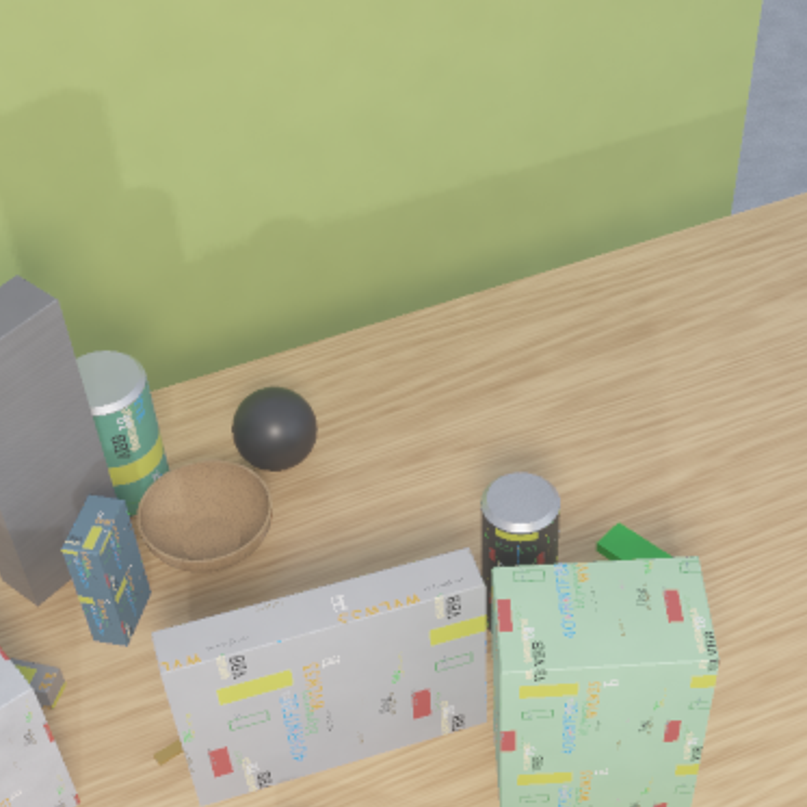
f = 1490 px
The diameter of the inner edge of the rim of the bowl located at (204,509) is 9.5 centimeters.
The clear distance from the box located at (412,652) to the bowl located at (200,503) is 13.9 centimeters.
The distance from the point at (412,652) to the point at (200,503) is 28.9 centimeters.
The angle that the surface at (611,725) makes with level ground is 90 degrees.
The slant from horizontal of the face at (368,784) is 0 degrees.
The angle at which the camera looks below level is 46 degrees.
